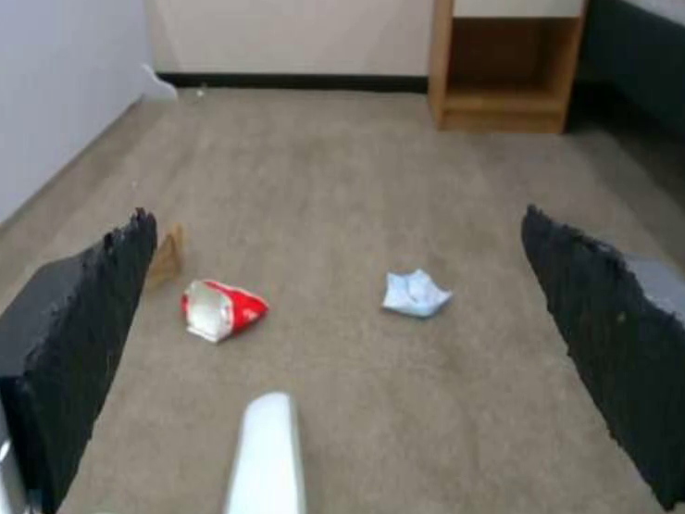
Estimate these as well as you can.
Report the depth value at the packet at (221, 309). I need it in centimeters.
The depth is 81.1 cm.
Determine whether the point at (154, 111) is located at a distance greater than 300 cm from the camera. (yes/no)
No
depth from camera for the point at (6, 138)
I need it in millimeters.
I'd estimate 1021 mm.
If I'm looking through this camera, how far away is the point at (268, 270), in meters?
0.962 m.
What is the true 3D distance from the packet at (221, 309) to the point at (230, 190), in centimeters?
Around 45.1 cm.
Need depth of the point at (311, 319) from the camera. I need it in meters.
0.862 m.
